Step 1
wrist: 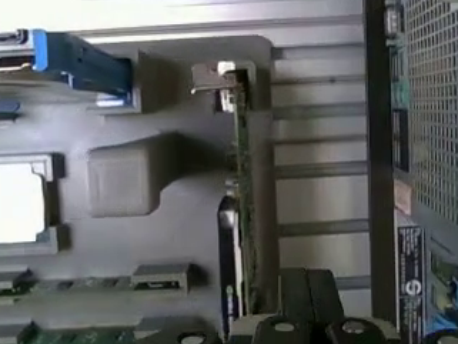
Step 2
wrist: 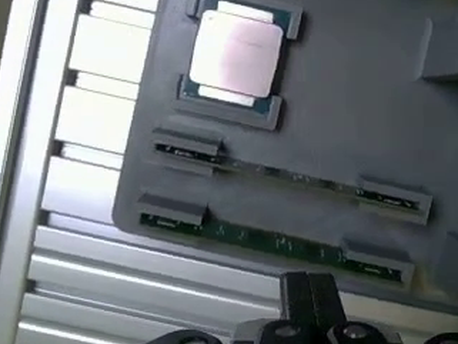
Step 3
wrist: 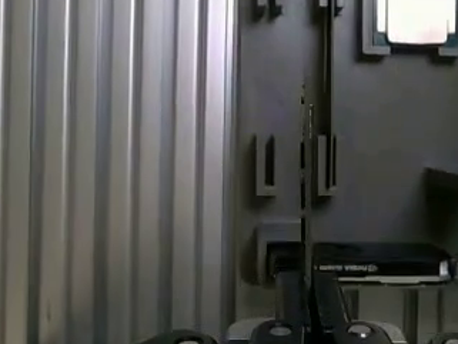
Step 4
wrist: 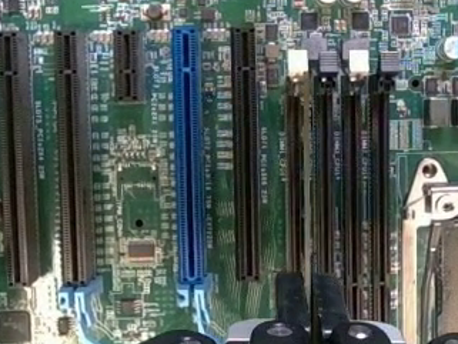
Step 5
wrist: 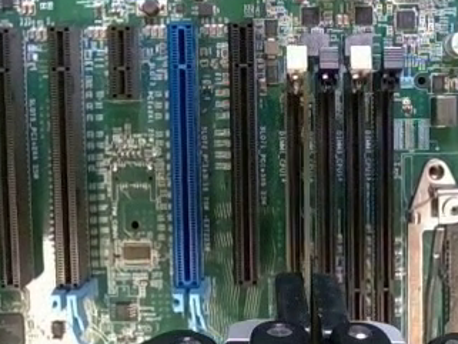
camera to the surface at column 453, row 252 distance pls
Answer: Close to 19.9 centimetres.
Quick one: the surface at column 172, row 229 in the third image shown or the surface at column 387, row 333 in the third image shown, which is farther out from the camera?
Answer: It's the surface at column 172, row 229 in the third image shown.
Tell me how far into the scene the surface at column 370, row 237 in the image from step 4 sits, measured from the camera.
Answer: Maybe 20.8 centimetres.
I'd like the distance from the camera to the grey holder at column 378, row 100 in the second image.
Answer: 29.4 centimetres.
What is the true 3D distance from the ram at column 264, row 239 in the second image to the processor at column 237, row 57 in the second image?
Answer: The distance is about 9.5 centimetres.
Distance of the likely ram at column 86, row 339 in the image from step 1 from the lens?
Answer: 38.1 centimetres.
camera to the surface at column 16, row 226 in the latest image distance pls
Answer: Its depth is about 19.9 centimetres.
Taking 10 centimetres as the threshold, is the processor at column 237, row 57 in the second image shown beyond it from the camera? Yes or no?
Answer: Yes
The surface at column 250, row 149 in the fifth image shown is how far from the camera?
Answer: The surface at column 250, row 149 in the fifth image shown sits about 19.5 centimetres away.
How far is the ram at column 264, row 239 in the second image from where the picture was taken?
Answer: 29.8 centimetres.
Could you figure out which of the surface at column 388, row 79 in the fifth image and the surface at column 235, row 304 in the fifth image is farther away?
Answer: That's the surface at column 235, row 304 in the fifth image.
